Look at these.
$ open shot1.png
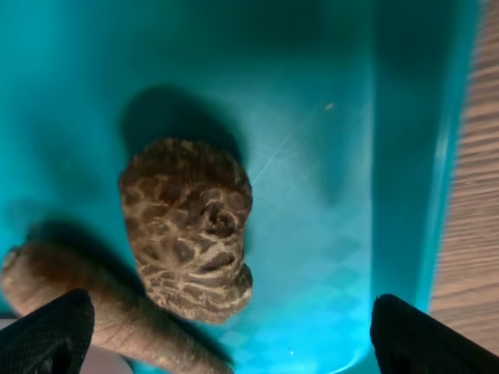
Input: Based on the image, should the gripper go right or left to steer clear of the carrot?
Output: right
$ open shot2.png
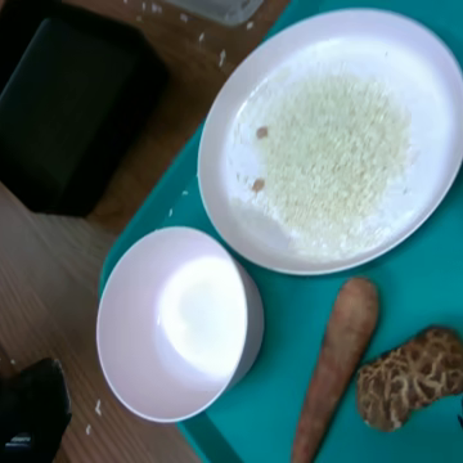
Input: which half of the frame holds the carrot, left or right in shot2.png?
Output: right
